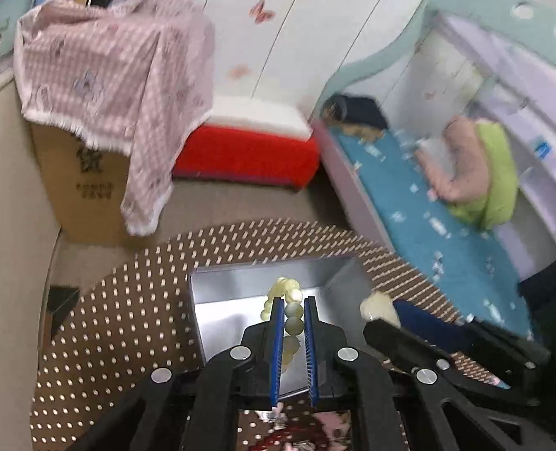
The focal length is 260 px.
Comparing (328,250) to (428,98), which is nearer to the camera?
(328,250)

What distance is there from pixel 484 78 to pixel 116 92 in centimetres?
227.8

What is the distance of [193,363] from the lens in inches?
7.09

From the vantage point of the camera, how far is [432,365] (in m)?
0.091

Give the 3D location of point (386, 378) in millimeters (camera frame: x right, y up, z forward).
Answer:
(31, -44, 59)

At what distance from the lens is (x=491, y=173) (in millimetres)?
1028

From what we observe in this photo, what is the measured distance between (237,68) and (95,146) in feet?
3.144

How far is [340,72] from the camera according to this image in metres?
1.252

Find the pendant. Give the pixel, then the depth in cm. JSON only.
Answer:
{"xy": [379, 309], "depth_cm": 13.7}

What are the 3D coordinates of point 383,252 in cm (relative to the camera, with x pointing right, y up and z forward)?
(14.8, -3.7, 33.8)

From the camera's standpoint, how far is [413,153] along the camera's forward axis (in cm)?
141.5

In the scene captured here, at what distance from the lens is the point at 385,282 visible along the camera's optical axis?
0.997 ft

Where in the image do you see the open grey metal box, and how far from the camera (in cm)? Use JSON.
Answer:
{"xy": [229, 315], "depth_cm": 21.7}

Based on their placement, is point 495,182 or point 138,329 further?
point 495,182

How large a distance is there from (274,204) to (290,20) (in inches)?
39.90

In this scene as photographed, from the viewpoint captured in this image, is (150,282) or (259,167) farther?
(259,167)

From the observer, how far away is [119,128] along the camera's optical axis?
0.505 metres

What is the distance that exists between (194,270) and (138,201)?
1.713 feet

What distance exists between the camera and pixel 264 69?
1206mm

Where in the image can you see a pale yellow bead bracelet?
(291,322)
